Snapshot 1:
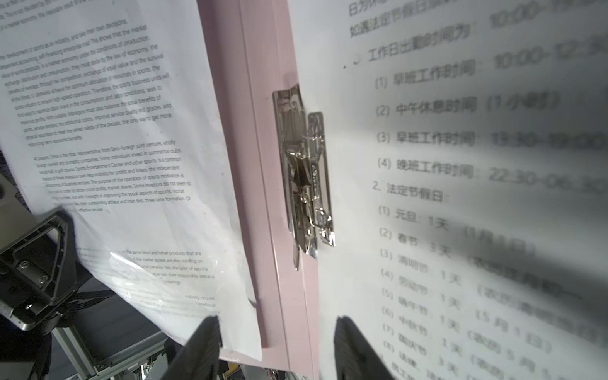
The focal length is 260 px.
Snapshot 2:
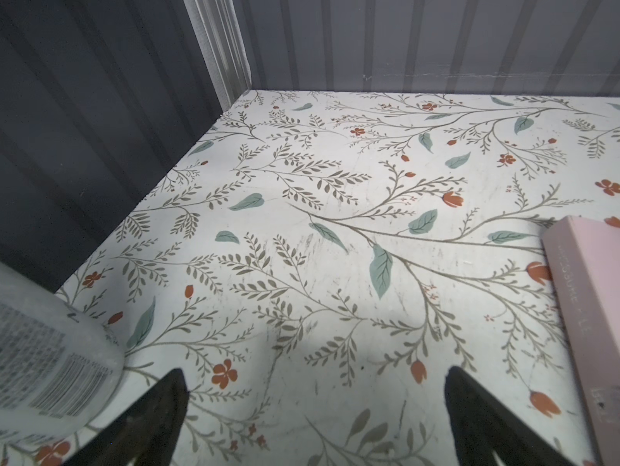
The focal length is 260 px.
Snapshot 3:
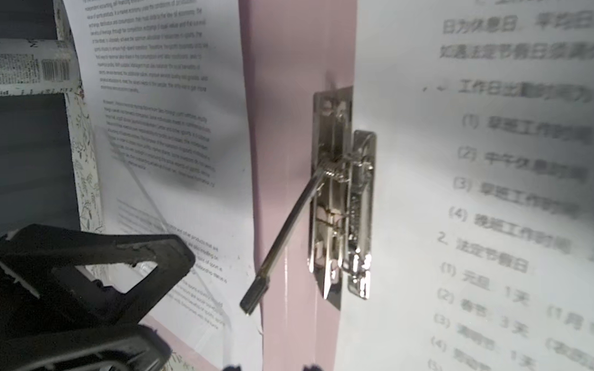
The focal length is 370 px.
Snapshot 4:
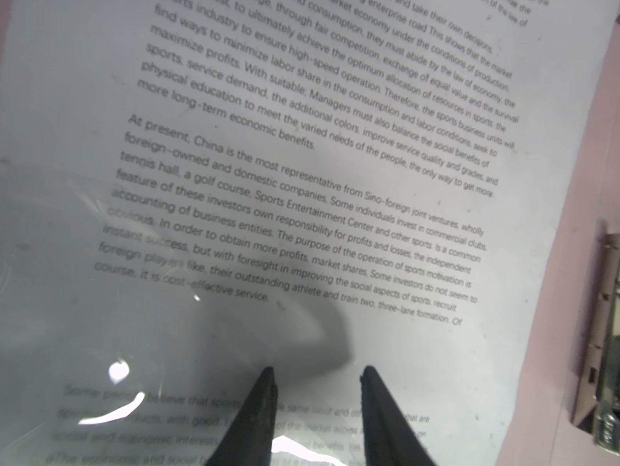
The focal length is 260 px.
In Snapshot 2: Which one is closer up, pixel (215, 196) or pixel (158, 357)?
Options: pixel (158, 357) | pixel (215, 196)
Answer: pixel (158, 357)
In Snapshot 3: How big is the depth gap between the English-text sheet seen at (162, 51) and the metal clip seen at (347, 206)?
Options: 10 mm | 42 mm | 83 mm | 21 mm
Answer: 83 mm
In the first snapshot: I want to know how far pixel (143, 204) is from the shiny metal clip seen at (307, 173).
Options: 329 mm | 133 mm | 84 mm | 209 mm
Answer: 133 mm
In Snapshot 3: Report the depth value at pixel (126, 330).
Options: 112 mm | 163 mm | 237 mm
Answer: 112 mm
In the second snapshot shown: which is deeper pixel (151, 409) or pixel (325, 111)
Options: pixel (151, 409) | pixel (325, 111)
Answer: pixel (325, 111)
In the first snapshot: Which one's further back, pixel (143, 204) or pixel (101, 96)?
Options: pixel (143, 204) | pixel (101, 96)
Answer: pixel (143, 204)
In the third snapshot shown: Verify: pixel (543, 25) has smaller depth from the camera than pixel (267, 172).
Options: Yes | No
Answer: Yes
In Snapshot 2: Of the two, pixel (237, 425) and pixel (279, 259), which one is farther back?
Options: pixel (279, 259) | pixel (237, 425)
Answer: pixel (279, 259)
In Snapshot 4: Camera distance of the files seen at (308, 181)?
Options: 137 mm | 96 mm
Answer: 96 mm
